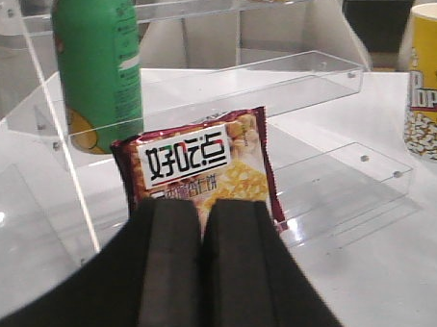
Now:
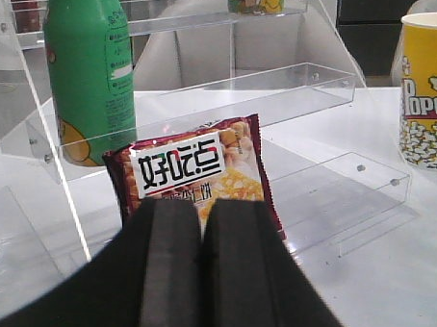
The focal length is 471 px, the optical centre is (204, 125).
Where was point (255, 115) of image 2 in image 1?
[262, 108]
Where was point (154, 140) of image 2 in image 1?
[161, 132]
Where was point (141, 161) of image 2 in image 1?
[148, 152]
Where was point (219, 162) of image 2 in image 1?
[225, 154]
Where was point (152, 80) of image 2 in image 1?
[158, 57]
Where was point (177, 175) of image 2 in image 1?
[183, 167]
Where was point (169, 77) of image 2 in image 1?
[175, 54]
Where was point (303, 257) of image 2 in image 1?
[305, 247]
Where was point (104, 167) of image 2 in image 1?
[111, 156]
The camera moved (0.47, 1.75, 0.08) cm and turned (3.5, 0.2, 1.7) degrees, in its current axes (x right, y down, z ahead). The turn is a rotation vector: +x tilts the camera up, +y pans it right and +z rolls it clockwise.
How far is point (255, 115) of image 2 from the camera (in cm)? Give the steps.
Same point in image 1: (262, 108)
Lens distortion: small
With the camera's turn undone = (262, 108) rotated by (-3.5, -0.2, -1.7) degrees = (260, 135)
Parallax in y = 135 - 115 = 20 px
Pixels from centre = 135 - 125 = 10 px
Depth = (focal length · move down - pixels from centre · move ahead) / parallax = (471 · 1.75 - 10 · 0.08) / 20 = (824.25 - 0.8) / 20 = 823.45 / 20 = 41.2 cm
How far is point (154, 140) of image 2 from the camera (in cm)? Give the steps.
Same point in image 1: (161, 132)
Lens distortion: small
With the camera's turn undone = (161, 132) rotated by (-3.5, -0.2, -1.7) degrees = (160, 162)
Parallax in y = 162 - 140 = 22 px
Pixels from centre = 162 - 125 = 37 px
Depth = (focal length · move down - pixels from centre · move ahead) / parallax = (471 · 1.75 - 37 · 0.08) / 22 = (824.25 - 2.96) / 22 = 821.29 / 22 = 37.3 cm
